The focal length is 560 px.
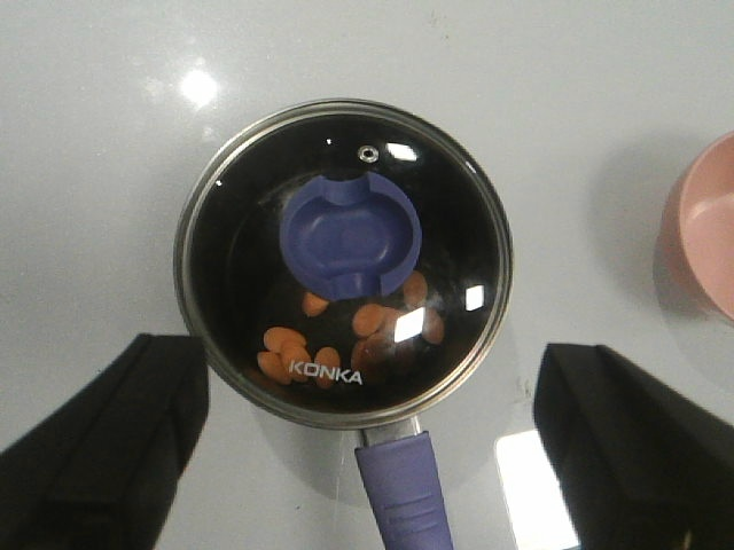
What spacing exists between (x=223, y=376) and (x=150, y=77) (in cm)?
22.7

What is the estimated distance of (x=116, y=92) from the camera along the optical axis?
15.22 inches

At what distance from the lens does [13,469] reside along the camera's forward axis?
71mm

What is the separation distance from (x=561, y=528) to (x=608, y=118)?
0.280 m

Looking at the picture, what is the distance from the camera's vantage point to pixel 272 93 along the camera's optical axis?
394mm

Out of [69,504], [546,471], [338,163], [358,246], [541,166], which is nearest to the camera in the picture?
[69,504]

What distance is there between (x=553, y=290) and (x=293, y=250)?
0.215 metres

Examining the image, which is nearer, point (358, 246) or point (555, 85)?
point (358, 246)

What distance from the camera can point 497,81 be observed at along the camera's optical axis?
408 mm

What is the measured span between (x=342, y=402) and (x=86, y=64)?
29.4 centimetres

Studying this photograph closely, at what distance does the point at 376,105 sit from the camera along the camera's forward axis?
0.992 feet

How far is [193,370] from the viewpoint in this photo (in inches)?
3.74

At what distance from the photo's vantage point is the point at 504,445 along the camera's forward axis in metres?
0.362

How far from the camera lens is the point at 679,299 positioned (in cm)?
38.7

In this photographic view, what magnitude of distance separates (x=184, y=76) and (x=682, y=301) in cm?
37.6

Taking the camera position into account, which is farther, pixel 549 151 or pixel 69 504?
pixel 549 151

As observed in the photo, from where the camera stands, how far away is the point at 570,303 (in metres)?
0.382

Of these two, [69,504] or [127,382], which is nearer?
[69,504]

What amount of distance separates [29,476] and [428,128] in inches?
10.27

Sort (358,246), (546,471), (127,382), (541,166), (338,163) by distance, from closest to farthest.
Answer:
1. (127,382)
2. (358,246)
3. (338,163)
4. (546,471)
5. (541,166)

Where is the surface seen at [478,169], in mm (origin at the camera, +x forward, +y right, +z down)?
(301, 59, -43)

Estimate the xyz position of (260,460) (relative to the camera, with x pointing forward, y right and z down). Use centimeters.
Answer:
(35.1, -6.6, 13.1)

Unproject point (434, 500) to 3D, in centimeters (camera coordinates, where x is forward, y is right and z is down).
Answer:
(26.7, 3.1, 11.8)
